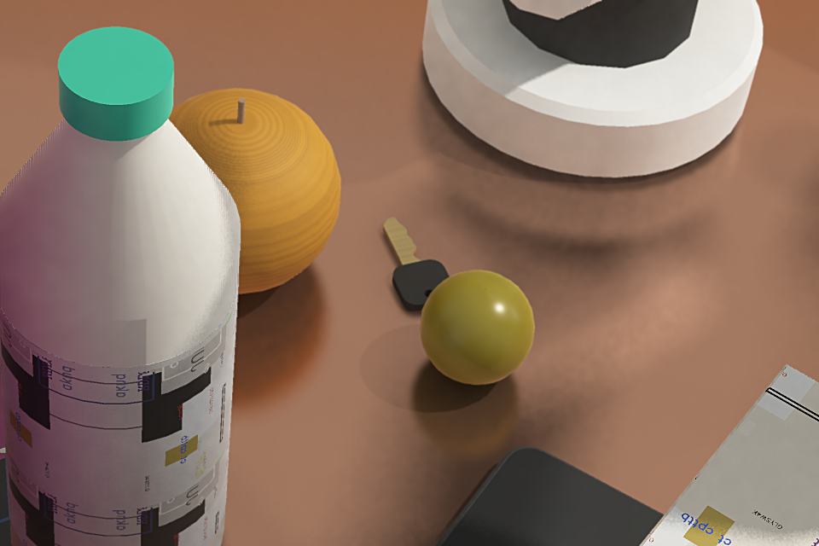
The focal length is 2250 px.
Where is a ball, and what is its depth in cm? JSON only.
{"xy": [477, 327], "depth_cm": 75.9}
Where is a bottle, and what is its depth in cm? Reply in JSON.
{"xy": [117, 314], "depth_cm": 60.7}
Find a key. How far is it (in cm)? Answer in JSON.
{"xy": [411, 269], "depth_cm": 81.7}
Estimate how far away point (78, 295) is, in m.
0.606
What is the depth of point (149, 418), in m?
0.642
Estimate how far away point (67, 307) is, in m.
0.607
